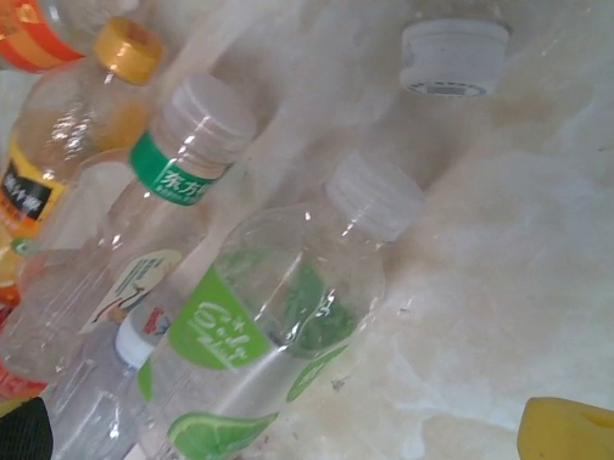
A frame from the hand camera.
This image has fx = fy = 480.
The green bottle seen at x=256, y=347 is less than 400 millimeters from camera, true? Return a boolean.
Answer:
True
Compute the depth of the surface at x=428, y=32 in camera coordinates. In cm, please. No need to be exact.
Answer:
14 centimeters
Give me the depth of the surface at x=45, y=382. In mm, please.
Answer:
282 millimeters
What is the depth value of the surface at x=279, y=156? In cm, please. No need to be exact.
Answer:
23 centimeters
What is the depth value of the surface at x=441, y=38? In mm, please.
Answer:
137 millimeters
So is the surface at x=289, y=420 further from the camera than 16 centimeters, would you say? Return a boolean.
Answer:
True
